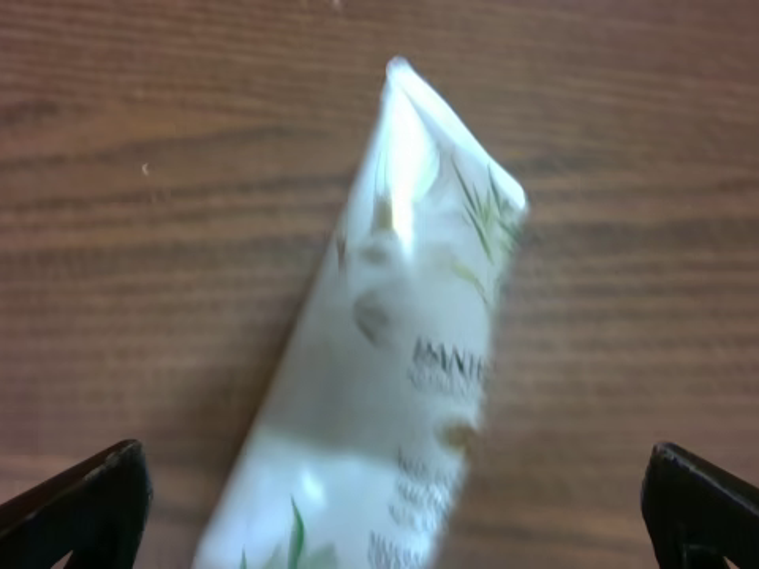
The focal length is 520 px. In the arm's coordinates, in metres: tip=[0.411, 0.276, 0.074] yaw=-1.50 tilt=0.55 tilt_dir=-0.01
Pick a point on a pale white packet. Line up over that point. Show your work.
Pale white packet: at (340, 495)
Spot straight below the gripper: (382, 419)
Offset right in the image ≈ -0.013 m
Offset up in the image ≈ -0.022 m
Image right, in the arm's axes = (cos(yaw), sin(yaw)) = (cos(-1.50), sin(-1.50)) = (0.071, -0.997)
Image up, in the arm's axes = (-sin(yaw), cos(yaw)) = (0.997, 0.071)
Move = offset right · image right + offset up · image up = -0.013 · (0.071, -0.997) + (-0.022) · (0.997, 0.071) = (-0.023, 0.011) m
Goal = tip + move = (0.411, 0.276) + (-0.023, 0.011) = (0.388, 0.287) m
Distance to move = √((-0.023)² + 0.011²) = 0.025 m
Already lined up (within 0.02 m)? 0.025 ≥ 0.02, so no
